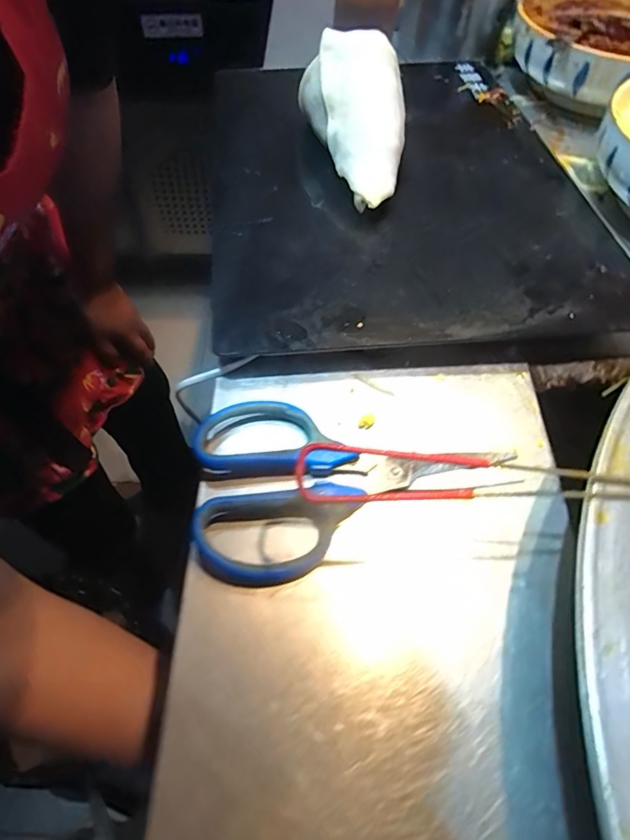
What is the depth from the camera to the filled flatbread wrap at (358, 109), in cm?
38.5
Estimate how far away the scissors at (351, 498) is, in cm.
26.6
